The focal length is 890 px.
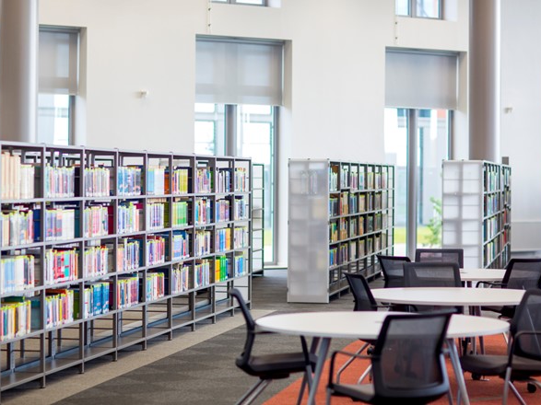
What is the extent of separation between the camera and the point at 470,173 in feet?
39.5

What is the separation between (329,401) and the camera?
16.2 ft

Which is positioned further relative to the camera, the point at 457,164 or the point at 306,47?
the point at 306,47

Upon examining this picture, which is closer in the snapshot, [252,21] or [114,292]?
[114,292]

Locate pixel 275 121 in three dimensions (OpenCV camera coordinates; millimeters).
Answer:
(88, -1558, 16985)

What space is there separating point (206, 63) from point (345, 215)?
193 inches

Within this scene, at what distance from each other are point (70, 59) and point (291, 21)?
4119mm

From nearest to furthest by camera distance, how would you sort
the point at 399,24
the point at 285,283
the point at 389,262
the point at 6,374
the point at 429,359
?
the point at 429,359 < the point at 6,374 < the point at 389,262 < the point at 285,283 < the point at 399,24

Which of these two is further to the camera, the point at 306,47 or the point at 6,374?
the point at 306,47

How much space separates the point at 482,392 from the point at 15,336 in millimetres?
3501

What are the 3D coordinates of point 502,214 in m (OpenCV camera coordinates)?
(4.03, 0.20, 15.35)

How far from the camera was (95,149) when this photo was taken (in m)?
7.51

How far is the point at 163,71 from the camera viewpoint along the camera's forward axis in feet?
50.5

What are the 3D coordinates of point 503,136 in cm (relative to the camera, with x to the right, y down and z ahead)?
(486, -137, 1844)

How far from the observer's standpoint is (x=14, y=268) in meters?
6.48

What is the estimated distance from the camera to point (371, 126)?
17065mm

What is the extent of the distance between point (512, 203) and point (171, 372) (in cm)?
1255

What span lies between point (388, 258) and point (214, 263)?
260 centimetres

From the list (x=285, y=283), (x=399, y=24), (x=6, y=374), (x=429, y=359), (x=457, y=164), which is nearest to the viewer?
(x=429, y=359)

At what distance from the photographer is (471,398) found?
257 inches

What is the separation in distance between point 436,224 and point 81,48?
8.15m

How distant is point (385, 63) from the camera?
57.4 feet

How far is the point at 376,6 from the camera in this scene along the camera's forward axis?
1714 centimetres
